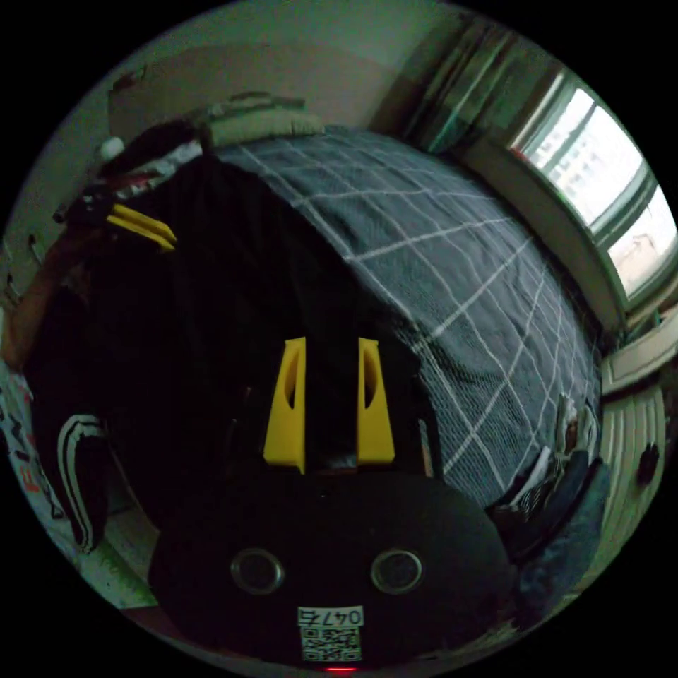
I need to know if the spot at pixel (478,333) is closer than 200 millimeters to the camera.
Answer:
Nope
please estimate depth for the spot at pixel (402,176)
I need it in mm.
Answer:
597 millimeters
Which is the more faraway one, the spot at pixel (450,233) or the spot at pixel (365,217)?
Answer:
The spot at pixel (450,233)
